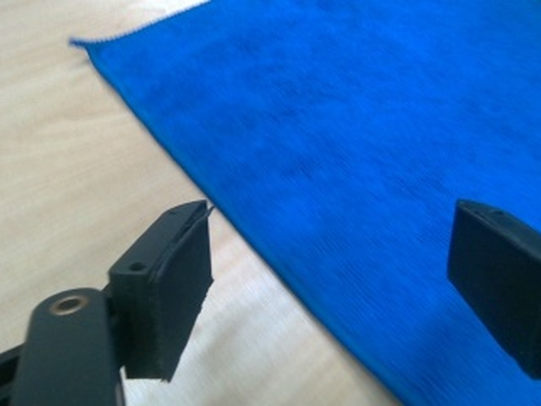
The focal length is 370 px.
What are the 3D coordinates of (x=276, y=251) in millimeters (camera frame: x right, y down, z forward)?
(3, 20, 156)

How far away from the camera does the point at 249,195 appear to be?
169 mm

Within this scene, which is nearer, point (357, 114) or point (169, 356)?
point (169, 356)

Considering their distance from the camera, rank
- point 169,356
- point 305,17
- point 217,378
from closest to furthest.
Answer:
point 169,356
point 217,378
point 305,17

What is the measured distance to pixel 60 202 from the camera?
0.163m

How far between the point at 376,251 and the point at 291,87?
10.4 centimetres

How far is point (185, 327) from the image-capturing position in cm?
8.2

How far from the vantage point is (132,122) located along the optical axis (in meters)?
0.188

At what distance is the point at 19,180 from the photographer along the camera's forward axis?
16.7 centimetres

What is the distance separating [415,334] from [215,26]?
20.4 cm

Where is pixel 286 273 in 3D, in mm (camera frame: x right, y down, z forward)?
(7, 29, 152)

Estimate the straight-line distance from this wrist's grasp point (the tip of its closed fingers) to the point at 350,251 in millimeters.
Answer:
50

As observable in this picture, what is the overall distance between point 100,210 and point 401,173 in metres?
0.141

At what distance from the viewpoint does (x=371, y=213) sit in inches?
6.57

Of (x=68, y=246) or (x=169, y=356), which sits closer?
(x=169, y=356)

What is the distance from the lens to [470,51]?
0.233m

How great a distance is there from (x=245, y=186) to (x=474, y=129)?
13.2 centimetres

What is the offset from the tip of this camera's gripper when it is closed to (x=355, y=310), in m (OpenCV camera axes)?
(0.018, 0.036, 0.032)

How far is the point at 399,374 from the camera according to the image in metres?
0.133

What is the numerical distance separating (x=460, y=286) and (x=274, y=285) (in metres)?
0.074

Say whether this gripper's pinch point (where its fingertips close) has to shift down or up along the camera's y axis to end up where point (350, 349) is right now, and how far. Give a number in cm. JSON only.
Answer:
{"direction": "down", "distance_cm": 4.8}

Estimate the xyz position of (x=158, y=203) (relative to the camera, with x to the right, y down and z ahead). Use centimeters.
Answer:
(-5.0, 0.0, 16.6)

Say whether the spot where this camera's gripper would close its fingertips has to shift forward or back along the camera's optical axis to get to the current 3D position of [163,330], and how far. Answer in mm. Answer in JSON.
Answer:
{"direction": "back", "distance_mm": 42}

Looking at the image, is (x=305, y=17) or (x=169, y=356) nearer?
(x=169, y=356)

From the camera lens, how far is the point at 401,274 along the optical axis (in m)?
0.153

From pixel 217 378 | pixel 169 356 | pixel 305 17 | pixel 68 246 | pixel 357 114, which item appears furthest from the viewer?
pixel 305 17

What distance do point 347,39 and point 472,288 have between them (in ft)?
0.613
